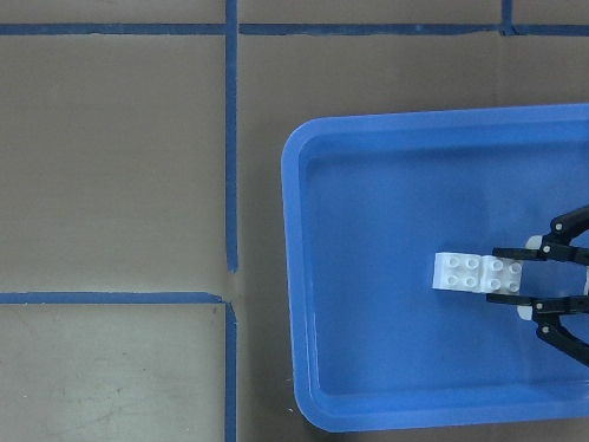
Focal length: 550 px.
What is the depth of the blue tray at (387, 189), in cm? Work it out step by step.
True size ~ 25.7 cm
Opposite edges: (441, 112), (459, 423)
Size in the image = sqrt((459 - 441)**2 + (423 - 112)**2) = 312 px
Depth = focal length * true size / size in the image = 550 * 25.7 / 312 = 45.3 cm
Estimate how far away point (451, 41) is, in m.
0.46
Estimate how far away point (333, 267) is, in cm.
48.1
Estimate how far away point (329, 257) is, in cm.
48.0
